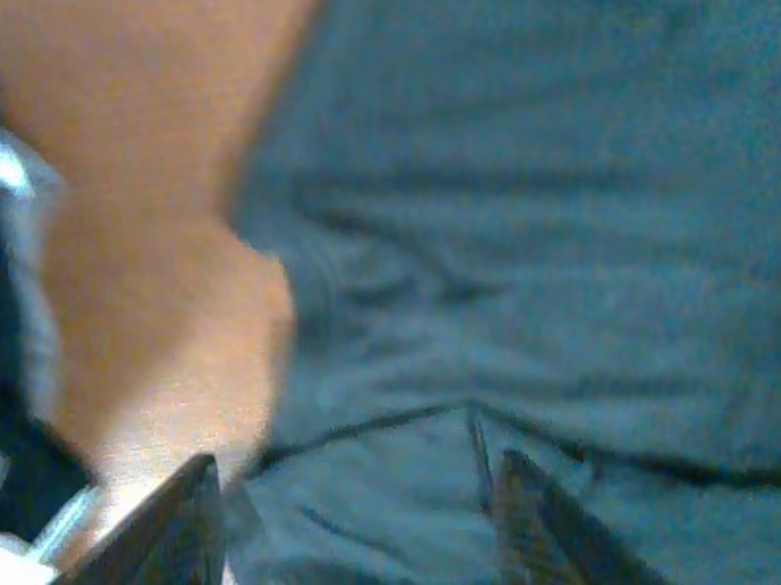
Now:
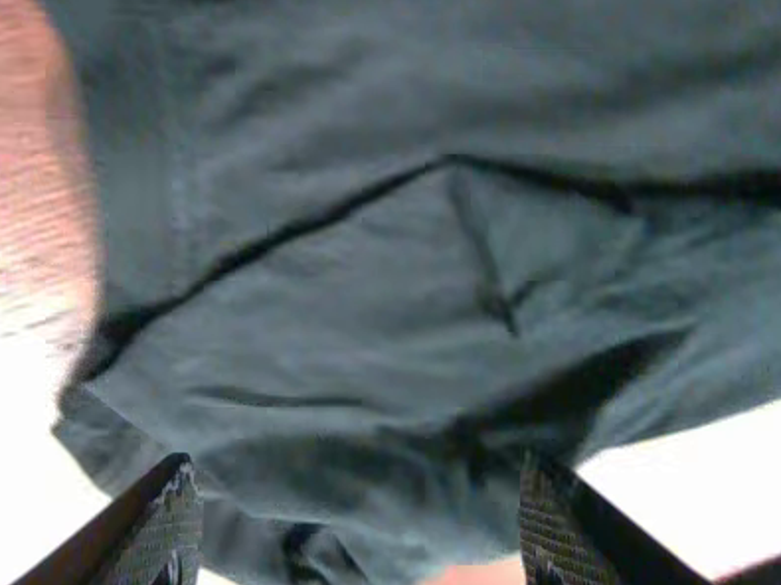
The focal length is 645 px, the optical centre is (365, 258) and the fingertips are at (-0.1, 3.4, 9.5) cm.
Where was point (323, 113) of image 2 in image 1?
[406, 365]
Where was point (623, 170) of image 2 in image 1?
[580, 436]
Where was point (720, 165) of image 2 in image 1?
[650, 448]
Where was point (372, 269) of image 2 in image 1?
[418, 461]
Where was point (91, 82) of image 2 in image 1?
[305, 331]
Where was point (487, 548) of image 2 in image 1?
out of view
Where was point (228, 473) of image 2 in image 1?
[300, 578]
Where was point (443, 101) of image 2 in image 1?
[470, 372]
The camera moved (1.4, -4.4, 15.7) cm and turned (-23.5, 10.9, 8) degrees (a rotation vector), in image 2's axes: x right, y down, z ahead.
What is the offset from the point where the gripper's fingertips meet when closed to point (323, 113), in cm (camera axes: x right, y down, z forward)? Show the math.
Same point in image 1: (406, 365)
Lens distortion: too large to triangulate
Depth ~ 16.9 cm
Right of the camera = (x - centre x) * depth / focal length = (323 - 365) * 16.9 / 645 = -1.1 cm
Down from the camera = (y - centre y) * depth / focal length = (113 - 258) * 16.9 / 645 = -3.8 cm
From the fingertips = (right, down, depth) - fingertips = (-1.1, -3.8, 16.9) - (-0.1, 3.4, 9.5) = (-1.0, -7.2, 7.4) cm
Between the fingers? no
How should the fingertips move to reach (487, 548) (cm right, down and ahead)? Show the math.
Same point in image 1: out of view, so can't triangulate
Depth ~ 27.7 cm
Right of the camera ~ 5.3 cm
Down from the camera ~ 12.6 cm
From the fingertips = (right, down, depth) - fingertips = (5.3, 12.6, 27.7) - (-0.1, 3.4, 9.5) = (5.4, 9.2, 18.2) cm
Between the fingers? no
